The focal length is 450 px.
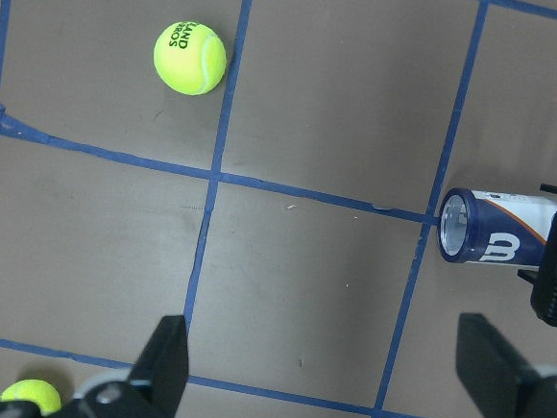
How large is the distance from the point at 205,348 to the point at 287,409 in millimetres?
121

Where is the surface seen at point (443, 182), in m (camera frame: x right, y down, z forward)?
(0.179, -0.029, 0.485)

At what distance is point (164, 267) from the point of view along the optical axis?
0.497m

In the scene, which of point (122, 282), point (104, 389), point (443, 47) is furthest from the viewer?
point (122, 282)

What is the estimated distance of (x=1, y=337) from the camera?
0.508m

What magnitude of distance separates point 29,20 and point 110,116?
12.2cm

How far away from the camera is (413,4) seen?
458 millimetres

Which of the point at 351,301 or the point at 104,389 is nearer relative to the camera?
the point at 104,389

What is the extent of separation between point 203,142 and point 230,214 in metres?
0.082

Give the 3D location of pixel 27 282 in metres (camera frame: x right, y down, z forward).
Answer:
(-0.276, 0.080, 0.499)

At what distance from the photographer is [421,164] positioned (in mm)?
482

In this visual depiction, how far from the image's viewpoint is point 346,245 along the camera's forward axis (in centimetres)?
49.5

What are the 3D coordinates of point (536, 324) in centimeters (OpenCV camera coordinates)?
(29.8, 13.4, 51.0)

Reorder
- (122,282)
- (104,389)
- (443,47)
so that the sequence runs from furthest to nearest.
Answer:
(122,282), (443,47), (104,389)

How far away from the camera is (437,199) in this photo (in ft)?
1.600

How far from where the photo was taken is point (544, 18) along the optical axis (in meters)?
0.460

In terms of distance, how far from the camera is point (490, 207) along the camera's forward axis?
1.387ft

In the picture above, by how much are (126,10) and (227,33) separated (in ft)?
0.339

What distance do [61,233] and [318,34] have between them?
34.5 cm

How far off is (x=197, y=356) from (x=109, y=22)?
36.9cm

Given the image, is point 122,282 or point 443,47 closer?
point 443,47

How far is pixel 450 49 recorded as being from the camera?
465 mm

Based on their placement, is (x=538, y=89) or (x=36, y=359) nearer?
(x=538, y=89)
